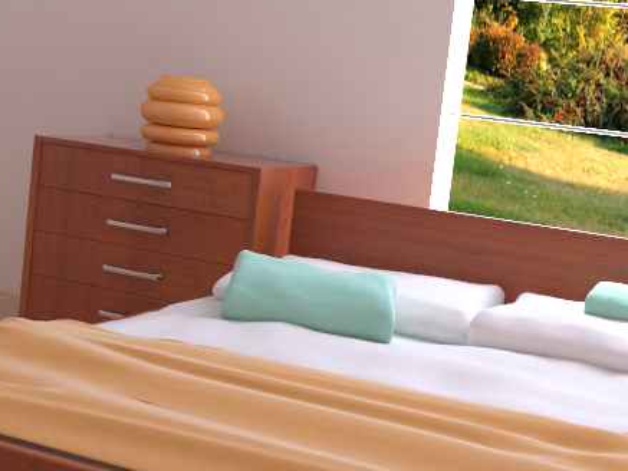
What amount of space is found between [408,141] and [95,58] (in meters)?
1.19

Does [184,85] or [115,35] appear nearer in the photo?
[184,85]

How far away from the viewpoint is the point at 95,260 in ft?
13.1

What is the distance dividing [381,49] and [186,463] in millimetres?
2321

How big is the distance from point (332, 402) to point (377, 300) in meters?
0.77

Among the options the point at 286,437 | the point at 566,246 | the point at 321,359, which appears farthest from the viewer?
the point at 566,246

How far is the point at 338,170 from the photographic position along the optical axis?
4072 millimetres

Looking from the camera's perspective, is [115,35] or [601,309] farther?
[115,35]

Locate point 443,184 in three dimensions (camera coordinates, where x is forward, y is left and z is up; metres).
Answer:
(4.05, -0.41, 0.16)

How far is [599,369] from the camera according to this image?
2.93 m

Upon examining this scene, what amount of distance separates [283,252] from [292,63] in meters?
0.63

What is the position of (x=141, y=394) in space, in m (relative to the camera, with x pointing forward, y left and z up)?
(2.21, 0.30, -0.28)

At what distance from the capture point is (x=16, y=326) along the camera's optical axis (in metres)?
2.50

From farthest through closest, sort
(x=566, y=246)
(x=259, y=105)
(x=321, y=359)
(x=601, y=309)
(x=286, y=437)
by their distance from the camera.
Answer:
1. (x=259, y=105)
2. (x=566, y=246)
3. (x=601, y=309)
4. (x=321, y=359)
5. (x=286, y=437)

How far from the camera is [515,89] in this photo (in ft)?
19.2

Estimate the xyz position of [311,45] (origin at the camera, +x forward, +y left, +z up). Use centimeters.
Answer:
(408, 1, 61)

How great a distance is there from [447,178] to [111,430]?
228 cm

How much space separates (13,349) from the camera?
2404mm

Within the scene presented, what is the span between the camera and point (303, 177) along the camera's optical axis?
4.02 meters

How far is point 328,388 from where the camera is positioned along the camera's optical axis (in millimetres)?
2350

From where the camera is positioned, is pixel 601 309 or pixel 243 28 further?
pixel 243 28

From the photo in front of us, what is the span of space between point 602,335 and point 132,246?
5.13ft

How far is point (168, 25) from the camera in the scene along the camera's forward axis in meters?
4.28
